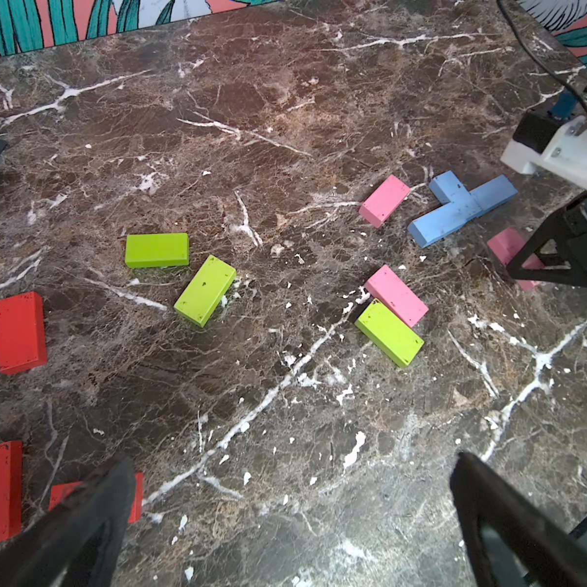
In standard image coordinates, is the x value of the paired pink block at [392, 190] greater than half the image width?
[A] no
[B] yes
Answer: [B] yes
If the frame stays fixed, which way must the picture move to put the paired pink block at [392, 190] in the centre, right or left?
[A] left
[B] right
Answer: [A] left
